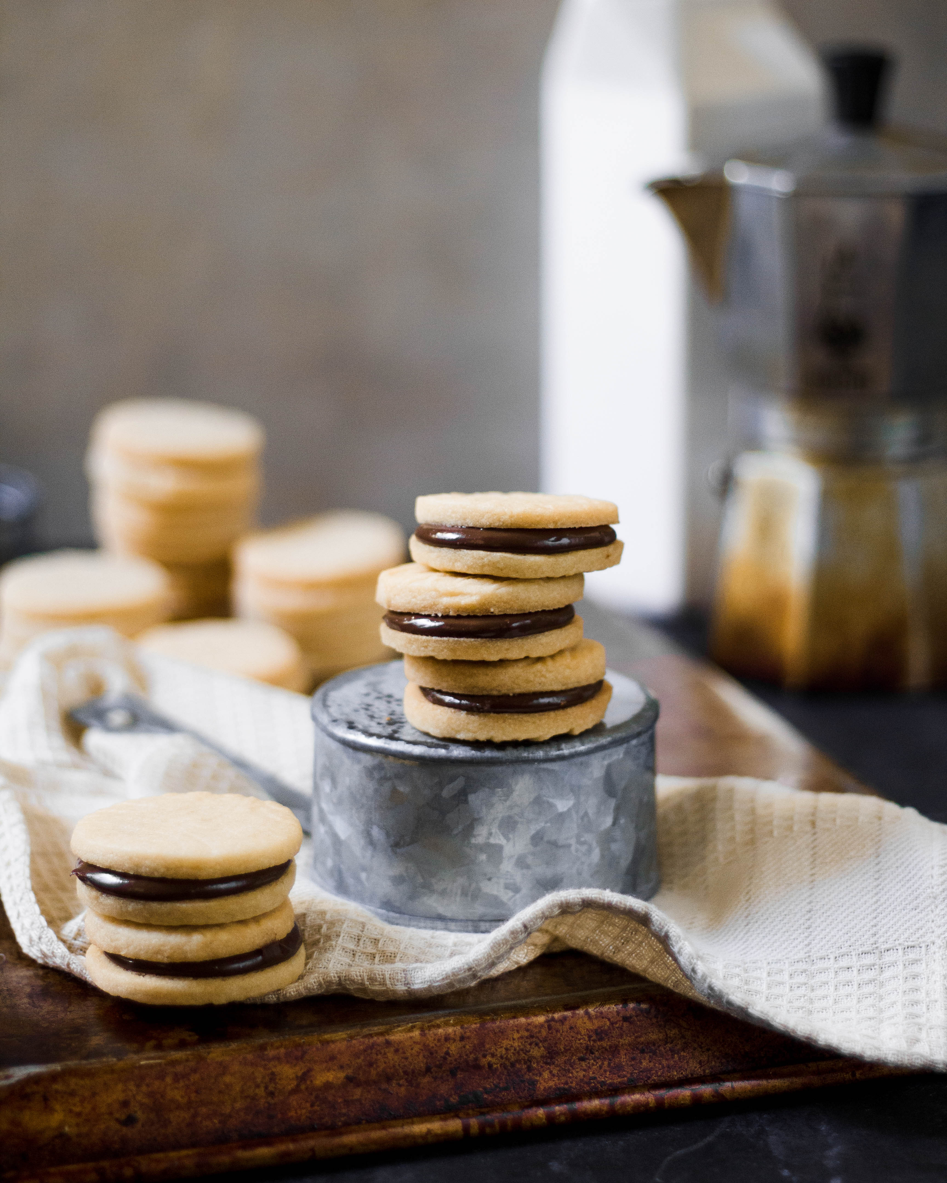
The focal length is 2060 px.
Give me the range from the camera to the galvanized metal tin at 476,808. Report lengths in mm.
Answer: Close to 503 millimeters.
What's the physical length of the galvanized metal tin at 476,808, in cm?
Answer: I'd guess 8.4 centimeters.
